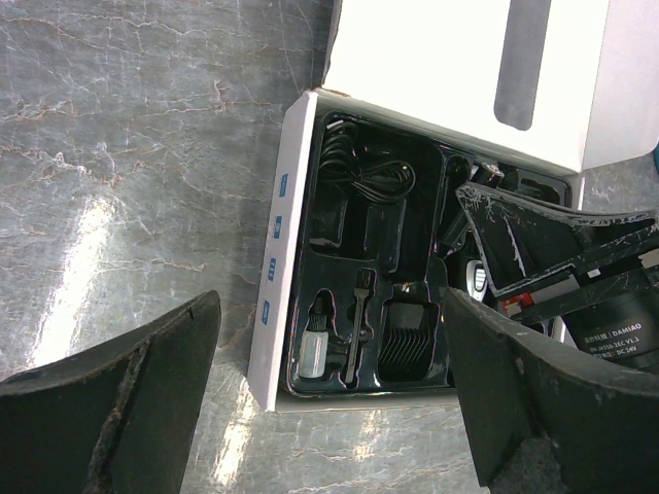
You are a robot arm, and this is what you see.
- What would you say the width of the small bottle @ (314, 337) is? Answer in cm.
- About 2cm.
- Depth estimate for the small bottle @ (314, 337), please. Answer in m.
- About 0.27m.
